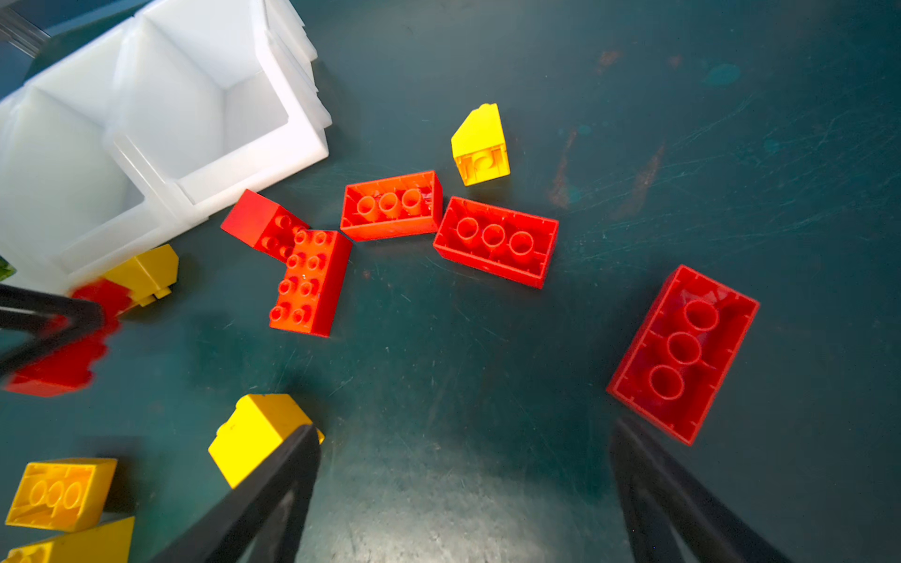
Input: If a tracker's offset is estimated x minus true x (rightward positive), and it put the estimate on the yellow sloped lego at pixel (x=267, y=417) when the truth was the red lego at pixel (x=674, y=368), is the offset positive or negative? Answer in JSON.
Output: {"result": "negative"}
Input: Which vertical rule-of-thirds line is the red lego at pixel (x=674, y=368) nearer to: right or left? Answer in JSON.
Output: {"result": "right"}
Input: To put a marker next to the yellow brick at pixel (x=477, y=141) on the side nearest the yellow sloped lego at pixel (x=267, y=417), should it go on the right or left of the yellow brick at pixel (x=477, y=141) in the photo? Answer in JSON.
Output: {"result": "left"}
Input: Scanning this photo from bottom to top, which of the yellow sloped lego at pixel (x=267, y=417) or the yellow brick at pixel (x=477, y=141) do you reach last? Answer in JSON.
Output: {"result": "the yellow brick"}
